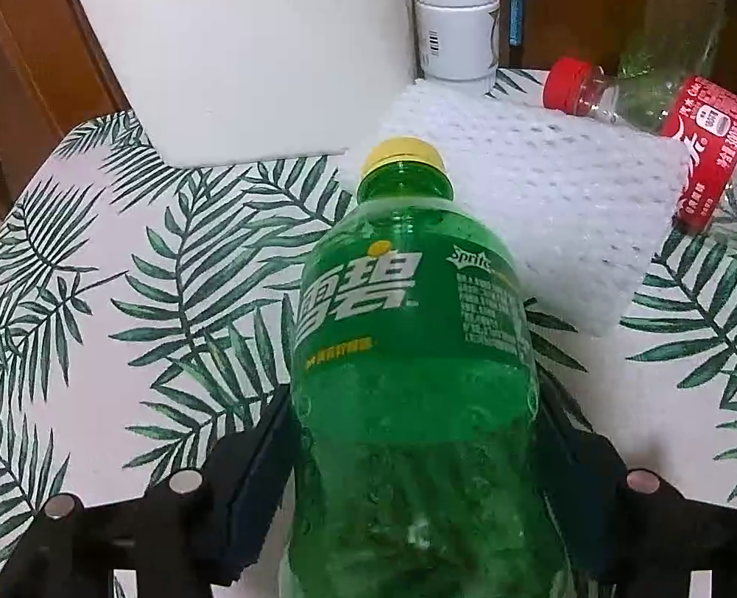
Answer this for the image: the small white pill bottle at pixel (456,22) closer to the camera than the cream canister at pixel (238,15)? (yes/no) No
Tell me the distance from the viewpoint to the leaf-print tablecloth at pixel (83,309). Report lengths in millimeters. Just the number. 183
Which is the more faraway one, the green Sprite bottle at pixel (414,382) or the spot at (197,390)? spot at (197,390)
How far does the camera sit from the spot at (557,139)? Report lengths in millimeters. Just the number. 145
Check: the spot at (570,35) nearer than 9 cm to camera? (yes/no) No
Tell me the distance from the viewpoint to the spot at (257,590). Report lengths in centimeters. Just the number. 11.0
